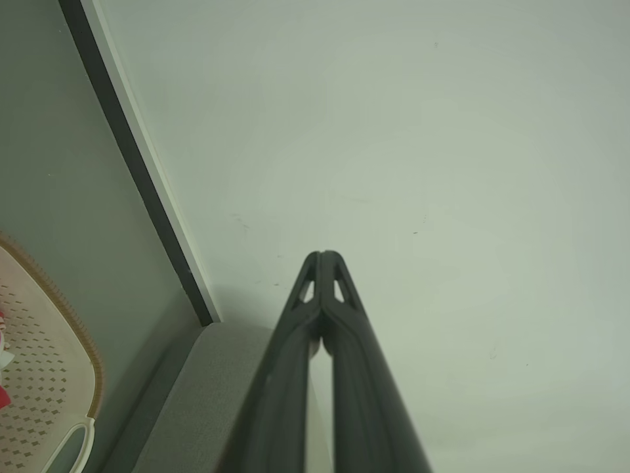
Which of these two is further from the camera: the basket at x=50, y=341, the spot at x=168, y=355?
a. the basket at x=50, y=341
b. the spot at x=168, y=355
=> b
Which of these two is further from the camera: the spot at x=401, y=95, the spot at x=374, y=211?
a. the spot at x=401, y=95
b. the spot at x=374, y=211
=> b
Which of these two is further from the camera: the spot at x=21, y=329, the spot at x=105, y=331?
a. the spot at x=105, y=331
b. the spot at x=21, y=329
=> a
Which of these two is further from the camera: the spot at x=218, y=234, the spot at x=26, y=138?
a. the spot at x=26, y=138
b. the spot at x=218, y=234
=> b
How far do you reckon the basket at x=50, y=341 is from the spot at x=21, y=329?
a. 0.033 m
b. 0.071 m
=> a
